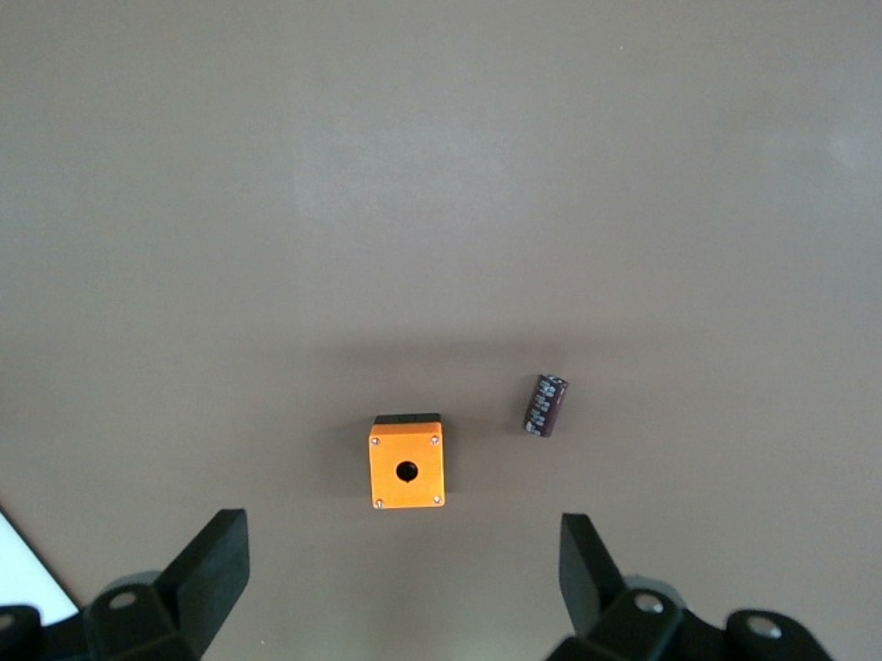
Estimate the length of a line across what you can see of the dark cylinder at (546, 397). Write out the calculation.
Real span ≈ 6.5 cm
Endpoints: (534, 435), (554, 376)
Span in pixels = √((554 − 534)² + (435 − 376)²) = 62 px
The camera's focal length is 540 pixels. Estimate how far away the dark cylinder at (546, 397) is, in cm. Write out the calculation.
Distance from the camera = focal length × real span ÷ span in pixels = 540 × 6.5 ÷ 62 = 56.6 cm
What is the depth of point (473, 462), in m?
0.588
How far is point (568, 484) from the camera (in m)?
0.595
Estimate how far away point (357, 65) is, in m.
0.515
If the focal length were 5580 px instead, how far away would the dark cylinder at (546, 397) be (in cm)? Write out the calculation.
Distance from the camera = focal length × real span ÷ span in pixels = 5580 × 6.5 ÷ 62 = 585.0 cm
